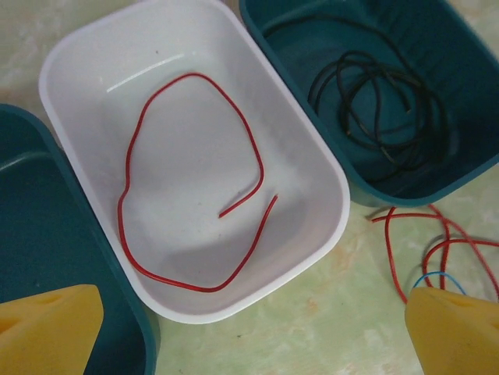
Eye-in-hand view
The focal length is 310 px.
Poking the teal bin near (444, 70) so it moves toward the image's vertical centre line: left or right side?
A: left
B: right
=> B
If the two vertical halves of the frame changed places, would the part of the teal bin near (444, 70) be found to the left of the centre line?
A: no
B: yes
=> B
